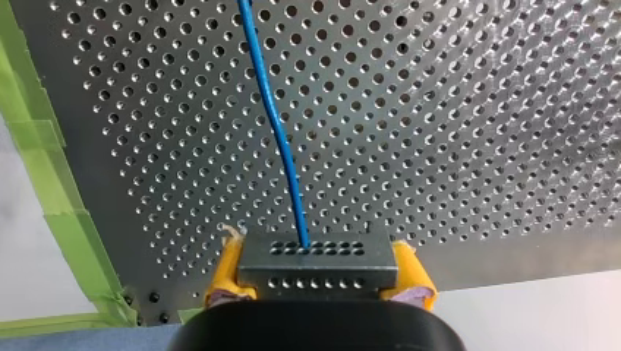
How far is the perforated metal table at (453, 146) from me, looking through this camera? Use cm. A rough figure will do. 38 cm
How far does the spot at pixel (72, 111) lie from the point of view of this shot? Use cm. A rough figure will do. 36 cm
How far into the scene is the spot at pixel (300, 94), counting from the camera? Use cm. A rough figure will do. 36 cm
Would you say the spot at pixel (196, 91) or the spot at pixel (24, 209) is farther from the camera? the spot at pixel (24, 209)
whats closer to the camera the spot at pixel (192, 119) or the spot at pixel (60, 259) the spot at pixel (192, 119)
